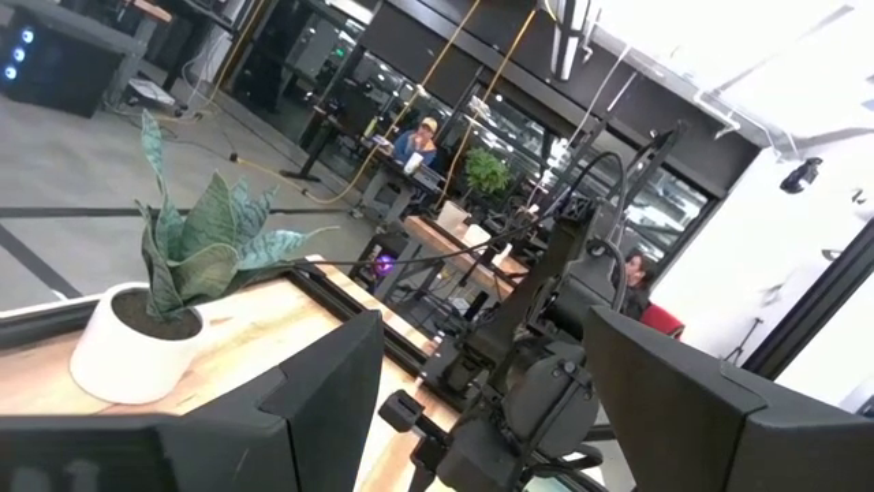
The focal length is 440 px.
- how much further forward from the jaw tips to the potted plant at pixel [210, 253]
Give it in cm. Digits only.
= 23.4
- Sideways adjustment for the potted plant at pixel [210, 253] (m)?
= left 0.196
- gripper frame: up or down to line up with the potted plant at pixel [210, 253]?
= down
